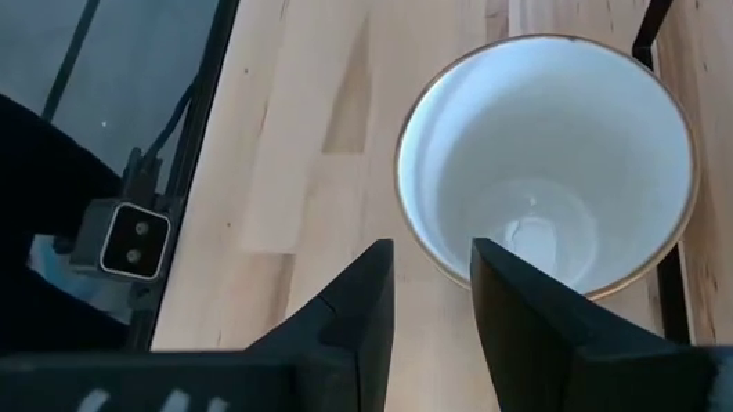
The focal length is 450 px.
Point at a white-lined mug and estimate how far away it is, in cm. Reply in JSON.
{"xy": [570, 213], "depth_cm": 24.8}
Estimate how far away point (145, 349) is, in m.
0.291
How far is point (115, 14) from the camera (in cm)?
180.6
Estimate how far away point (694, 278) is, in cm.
22.2
